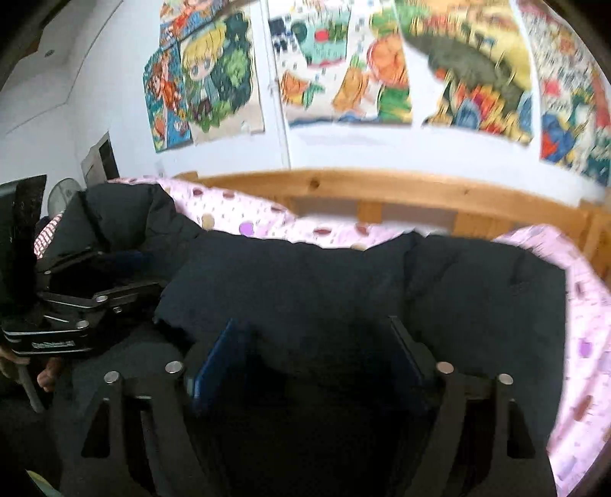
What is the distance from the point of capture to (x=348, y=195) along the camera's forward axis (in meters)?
0.42

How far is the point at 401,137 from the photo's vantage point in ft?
1.23

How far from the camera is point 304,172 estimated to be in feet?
1.44

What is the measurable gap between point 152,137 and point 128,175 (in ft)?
1.12

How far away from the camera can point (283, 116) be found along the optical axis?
0.44 meters

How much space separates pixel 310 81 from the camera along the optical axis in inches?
14.79

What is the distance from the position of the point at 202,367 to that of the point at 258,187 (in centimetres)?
47.6

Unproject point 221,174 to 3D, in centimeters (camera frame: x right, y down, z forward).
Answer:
(-21.8, -21.3, 54.0)

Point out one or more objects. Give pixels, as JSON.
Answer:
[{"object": "white wall", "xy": [95, 95]}, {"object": "sheet", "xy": [580, 306]}]

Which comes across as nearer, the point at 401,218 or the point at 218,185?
the point at 401,218

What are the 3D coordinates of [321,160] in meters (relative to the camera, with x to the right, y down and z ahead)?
(0.028, -0.208, 0.469)

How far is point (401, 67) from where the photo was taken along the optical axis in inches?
11.67

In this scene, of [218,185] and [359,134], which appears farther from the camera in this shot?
[218,185]

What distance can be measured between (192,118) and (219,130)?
4.53 inches

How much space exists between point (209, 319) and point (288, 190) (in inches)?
15.50

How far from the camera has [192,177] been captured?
598 millimetres

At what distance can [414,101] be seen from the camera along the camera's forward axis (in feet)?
1.07

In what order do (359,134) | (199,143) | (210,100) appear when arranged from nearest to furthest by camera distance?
1. (359,134)
2. (210,100)
3. (199,143)
